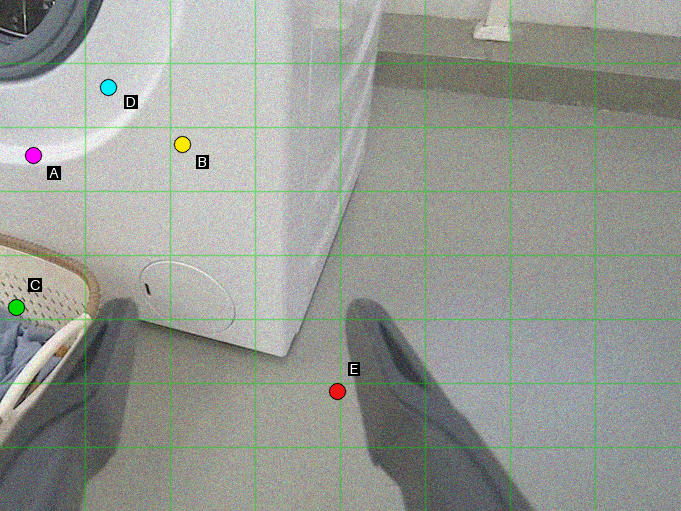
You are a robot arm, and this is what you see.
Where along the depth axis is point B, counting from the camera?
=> 15.9 inches.
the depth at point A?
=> Close to 17.9 inches.
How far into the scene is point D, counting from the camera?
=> 15.8 inches, roughly.
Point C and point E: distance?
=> That's roughly 14.3 inches.
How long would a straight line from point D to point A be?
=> My estimate is 4.8 inches.
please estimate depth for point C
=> The camera is 21.5 inches from point C.
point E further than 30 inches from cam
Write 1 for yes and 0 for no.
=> 0
